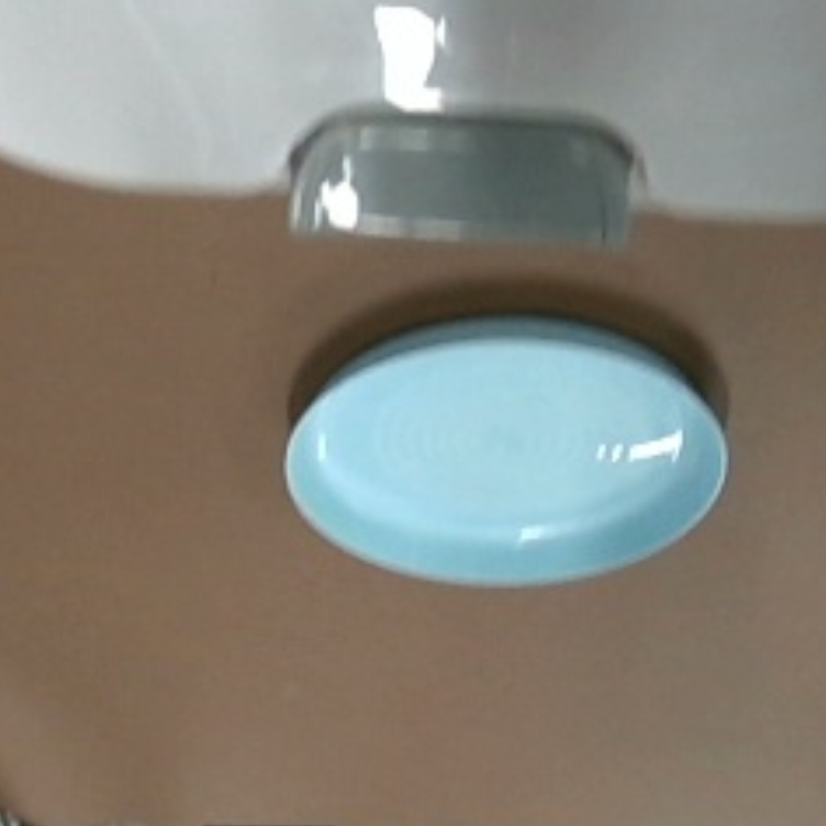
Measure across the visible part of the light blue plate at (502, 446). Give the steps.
Physical size ≈ 18.5 cm
Opposite edges: (288, 451), (726, 451)
Apparent size = 726 - 288 = 438 px
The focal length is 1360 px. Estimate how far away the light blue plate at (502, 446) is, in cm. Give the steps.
Distance = focal length × physical size / apparent size = 1360 × 18.5 / 438 = 57.4 cm
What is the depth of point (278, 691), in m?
0.83
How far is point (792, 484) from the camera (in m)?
0.61
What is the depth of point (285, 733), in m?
0.88
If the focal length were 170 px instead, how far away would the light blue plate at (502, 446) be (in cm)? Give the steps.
Distance = focal length × physical size / apparent size = 170 × 18.5 / 438 = 7.2 cm
